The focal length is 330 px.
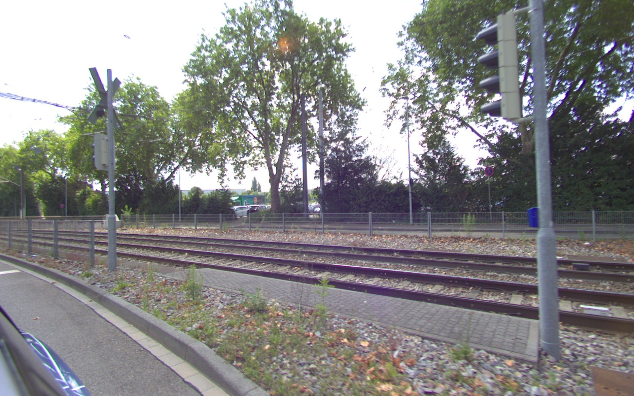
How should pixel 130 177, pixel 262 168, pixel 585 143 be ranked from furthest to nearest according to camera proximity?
pixel 130 177 > pixel 262 168 > pixel 585 143

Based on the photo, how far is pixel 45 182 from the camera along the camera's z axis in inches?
2541

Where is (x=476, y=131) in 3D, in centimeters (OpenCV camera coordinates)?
(1065, -410, 2137)

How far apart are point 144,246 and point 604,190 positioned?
24009mm

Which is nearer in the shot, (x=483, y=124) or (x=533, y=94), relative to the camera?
(x=533, y=94)

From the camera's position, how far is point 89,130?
40519 millimetres

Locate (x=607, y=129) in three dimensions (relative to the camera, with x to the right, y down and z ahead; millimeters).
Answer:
(15712, -3505, 17537)

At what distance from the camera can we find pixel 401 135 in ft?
79.1

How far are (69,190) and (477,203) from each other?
7000 cm

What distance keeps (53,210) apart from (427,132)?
68.0 m

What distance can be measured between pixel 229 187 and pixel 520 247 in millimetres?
28682

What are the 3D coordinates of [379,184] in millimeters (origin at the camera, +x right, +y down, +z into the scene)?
(5081, -910, 24946)

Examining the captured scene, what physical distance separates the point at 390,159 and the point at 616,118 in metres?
13.2

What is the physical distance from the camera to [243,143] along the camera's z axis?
36731 millimetres

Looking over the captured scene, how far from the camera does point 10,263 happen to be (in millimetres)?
10009

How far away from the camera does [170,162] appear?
41419 millimetres

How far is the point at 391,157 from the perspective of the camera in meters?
26.8

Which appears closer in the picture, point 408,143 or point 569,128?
point 569,128

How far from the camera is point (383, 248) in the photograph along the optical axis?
12.5m

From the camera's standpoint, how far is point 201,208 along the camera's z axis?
37.2 m

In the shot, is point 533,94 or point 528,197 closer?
point 533,94

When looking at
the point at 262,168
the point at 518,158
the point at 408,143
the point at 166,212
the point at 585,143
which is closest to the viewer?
the point at 585,143

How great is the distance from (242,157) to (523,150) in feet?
90.8
